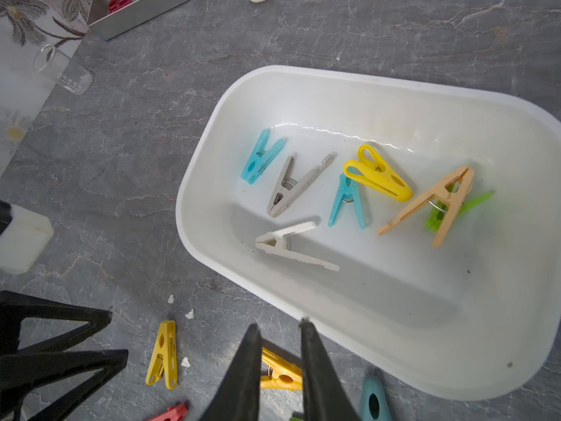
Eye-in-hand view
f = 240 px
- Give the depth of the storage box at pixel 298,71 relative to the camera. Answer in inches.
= 7.5
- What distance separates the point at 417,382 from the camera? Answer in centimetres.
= 12.4
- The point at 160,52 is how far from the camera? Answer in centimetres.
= 35.9
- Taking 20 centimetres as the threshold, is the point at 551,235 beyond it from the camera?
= no
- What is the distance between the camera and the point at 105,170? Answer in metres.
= 0.338
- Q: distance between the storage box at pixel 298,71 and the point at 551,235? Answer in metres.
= 0.184
